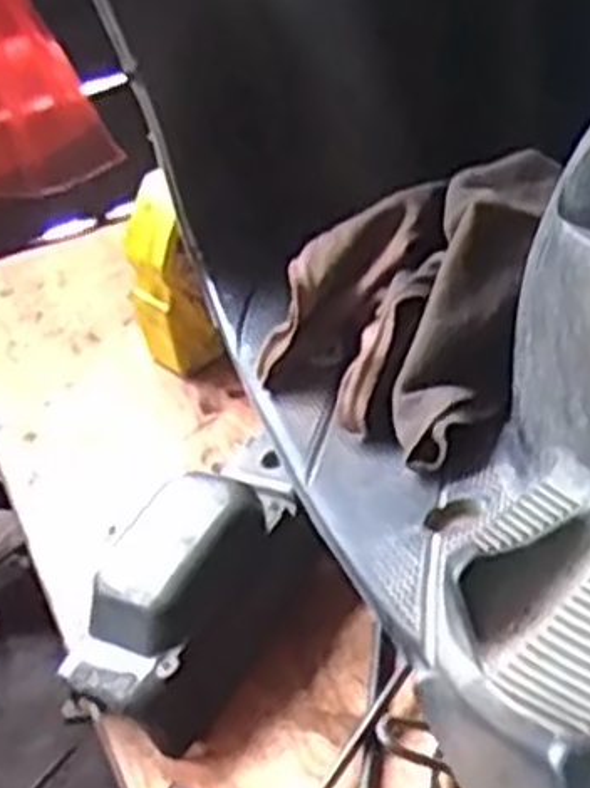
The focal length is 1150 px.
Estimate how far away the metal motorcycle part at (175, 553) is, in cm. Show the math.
Edge pixels: (266, 434), (72, 691)
Real span ≈ 22.2 cm
Span in pixels = √((266 - 72)² + (691 - 434)²) = 322 px
Distance from the camera = focal length × real span / span in pixels = 1150 × 22.2 / 322 = 79.3 cm
